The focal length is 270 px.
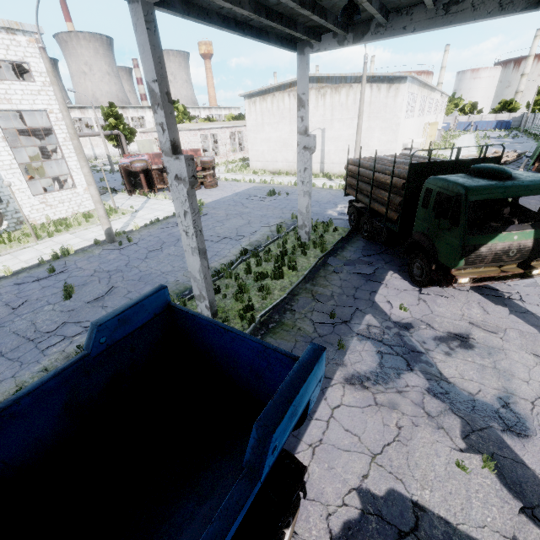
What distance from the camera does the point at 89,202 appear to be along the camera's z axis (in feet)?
70.5

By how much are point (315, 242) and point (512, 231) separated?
723cm

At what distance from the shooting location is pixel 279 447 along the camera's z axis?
93.0 inches

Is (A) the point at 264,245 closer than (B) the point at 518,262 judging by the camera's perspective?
No

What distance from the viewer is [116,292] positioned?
10.4 metres

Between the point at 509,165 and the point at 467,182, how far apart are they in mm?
29866

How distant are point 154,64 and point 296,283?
7.31m

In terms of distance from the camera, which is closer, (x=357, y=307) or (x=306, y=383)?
(x=306, y=383)

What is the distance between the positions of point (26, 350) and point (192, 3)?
10253 millimetres

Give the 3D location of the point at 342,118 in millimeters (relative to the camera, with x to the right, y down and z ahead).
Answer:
(6834, -14181, 25281)

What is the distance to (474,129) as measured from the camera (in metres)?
71.6

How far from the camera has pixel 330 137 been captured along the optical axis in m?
26.6

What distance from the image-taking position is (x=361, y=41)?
9078mm

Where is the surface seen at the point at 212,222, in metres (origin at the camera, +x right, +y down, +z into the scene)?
(-3.69, -3.04, 17.22)

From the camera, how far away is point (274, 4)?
7.04 metres

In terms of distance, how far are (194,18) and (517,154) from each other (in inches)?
1475

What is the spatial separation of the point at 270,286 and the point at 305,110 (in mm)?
7317

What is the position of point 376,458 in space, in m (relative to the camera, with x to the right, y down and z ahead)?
(1.94, 3.43, 4.91)

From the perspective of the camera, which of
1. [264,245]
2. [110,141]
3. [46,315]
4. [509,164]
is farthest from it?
[110,141]

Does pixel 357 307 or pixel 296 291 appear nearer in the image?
pixel 357 307

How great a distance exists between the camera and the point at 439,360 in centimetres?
676

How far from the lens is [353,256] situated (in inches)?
471

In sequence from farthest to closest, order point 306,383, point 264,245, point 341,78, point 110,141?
point 110,141, point 341,78, point 264,245, point 306,383
